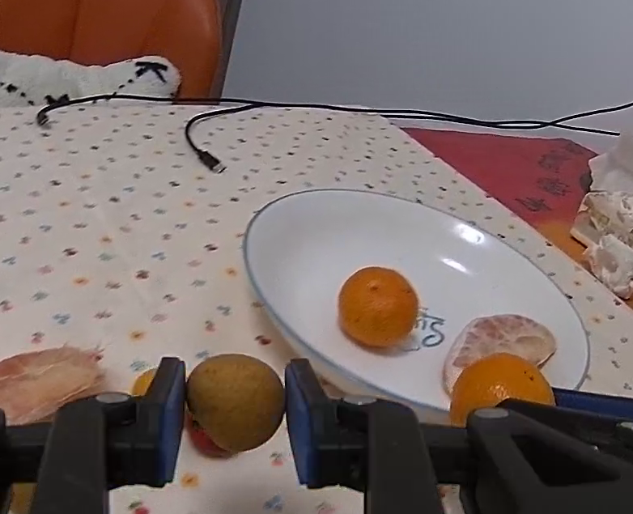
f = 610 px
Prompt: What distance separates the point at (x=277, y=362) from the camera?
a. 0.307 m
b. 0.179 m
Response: a. 0.307 m

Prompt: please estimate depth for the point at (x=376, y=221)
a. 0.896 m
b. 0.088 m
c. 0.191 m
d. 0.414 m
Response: d. 0.414 m

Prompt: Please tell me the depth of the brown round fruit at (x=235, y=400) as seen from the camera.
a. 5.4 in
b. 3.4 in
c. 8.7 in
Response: a. 5.4 in

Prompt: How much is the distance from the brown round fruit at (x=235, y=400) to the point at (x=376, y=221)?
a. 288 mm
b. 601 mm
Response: a. 288 mm

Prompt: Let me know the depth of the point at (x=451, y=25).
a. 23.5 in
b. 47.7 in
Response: b. 47.7 in

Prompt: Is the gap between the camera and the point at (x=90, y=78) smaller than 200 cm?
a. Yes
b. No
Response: a. Yes

